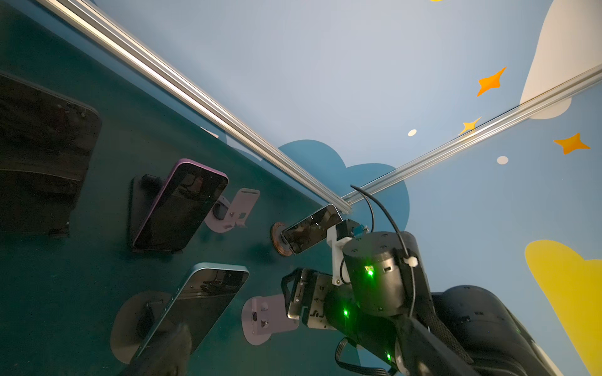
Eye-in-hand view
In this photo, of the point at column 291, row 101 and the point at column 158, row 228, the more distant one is the point at column 291, row 101.
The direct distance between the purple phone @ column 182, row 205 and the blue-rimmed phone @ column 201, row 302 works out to 4.7 inches.
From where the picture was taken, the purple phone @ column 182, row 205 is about 10.9 inches away.
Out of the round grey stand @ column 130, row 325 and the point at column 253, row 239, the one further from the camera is the point at column 253, row 239.
